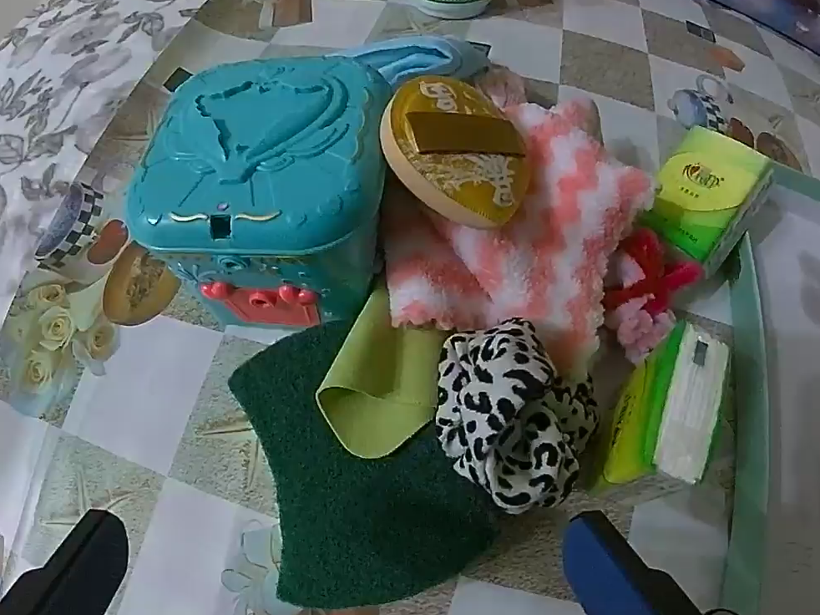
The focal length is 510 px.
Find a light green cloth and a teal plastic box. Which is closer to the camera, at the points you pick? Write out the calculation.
Light green cloth: pixel (371, 400), depth ≈ 14.6 cm
Teal plastic box: pixel (254, 187), depth ≈ 12.5 cm
Depths: 12.5 < 14.6
Answer: teal plastic box
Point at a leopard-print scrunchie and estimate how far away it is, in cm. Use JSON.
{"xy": [513, 425], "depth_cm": 11.6}
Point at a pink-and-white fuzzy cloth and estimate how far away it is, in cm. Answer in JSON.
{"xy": [538, 229], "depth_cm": 13.6}
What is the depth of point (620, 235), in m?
0.14
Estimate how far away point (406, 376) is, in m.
0.15
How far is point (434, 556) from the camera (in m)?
0.14
